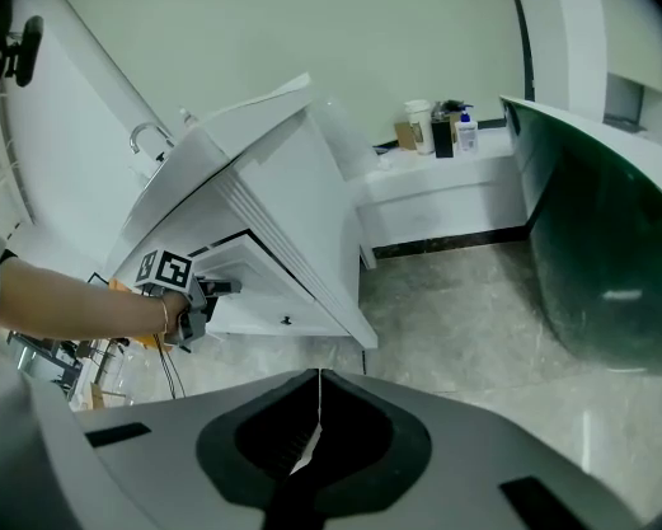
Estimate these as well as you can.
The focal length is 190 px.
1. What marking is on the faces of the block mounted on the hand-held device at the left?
Its faces carry black-and-white square marker patterns.
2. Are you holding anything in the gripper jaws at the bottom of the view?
No object can be seen held in the jaws at the bottom of the view.
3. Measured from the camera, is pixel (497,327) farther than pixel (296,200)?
Yes
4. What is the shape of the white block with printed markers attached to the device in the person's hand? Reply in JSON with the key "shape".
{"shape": "cube"}
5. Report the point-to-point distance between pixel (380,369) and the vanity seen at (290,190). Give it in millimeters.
658 mm
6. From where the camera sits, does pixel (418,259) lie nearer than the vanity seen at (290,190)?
No
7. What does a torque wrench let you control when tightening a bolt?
How much turning force is applied
